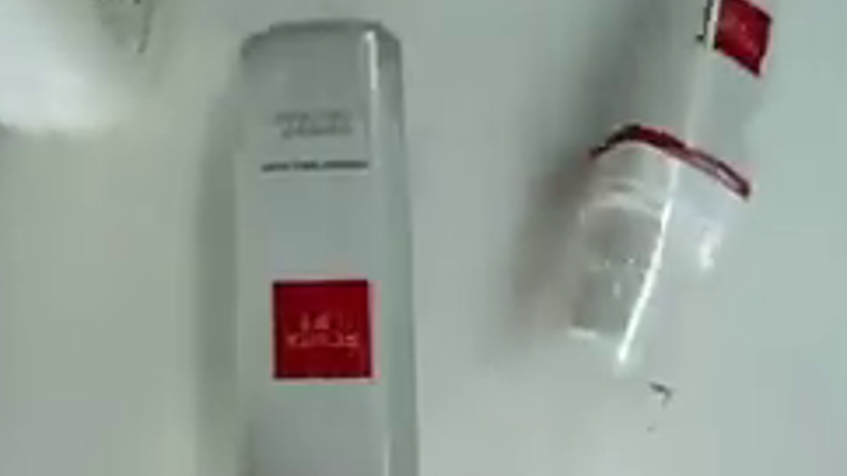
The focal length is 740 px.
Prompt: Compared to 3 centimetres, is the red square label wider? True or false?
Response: False.

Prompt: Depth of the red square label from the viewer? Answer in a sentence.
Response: The red square label sits about 10.5 centimetres away.

